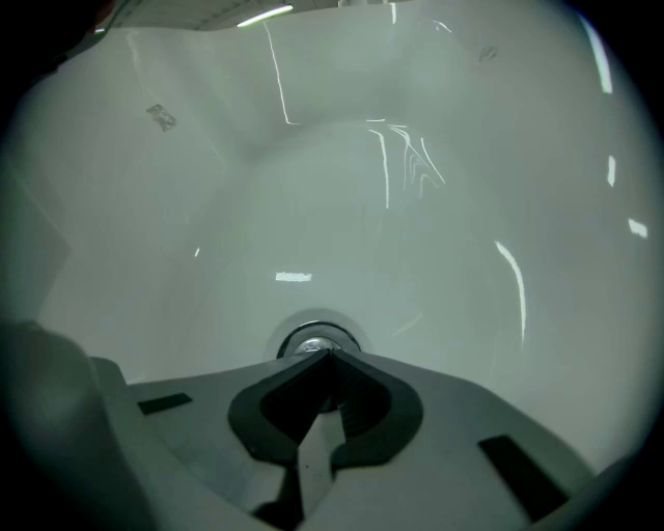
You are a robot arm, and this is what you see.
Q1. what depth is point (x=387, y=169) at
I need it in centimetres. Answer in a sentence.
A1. The camera is separated from point (x=387, y=169) by 31.8 cm.

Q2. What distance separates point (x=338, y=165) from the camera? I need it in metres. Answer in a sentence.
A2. Looking through the camera, point (x=338, y=165) is about 0.324 m away.

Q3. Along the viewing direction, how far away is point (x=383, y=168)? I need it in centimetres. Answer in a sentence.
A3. Point (x=383, y=168) is at a depth of 31.9 cm.

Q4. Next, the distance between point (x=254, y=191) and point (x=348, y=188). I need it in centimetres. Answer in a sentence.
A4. Taking depth into account, point (x=254, y=191) and point (x=348, y=188) are 20.9 cm apart.

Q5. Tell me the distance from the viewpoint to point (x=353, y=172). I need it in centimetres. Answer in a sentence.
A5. From the lens, point (x=353, y=172) is about 32.1 cm away.

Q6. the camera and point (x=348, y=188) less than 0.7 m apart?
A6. Yes

